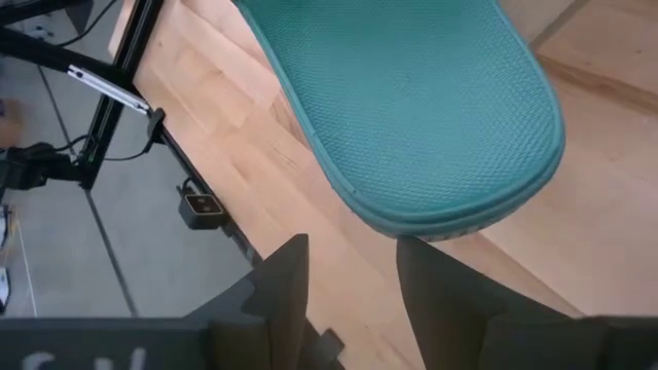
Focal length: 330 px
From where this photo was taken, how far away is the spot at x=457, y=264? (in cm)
about 8.2 cm
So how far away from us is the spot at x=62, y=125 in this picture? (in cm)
about 375.4 cm
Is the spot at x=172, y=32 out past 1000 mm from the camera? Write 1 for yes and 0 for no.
0
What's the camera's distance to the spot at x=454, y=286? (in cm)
about 7.0 cm
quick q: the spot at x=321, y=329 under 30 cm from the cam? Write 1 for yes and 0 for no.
0
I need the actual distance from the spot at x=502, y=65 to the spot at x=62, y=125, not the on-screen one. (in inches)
about 188.7 in
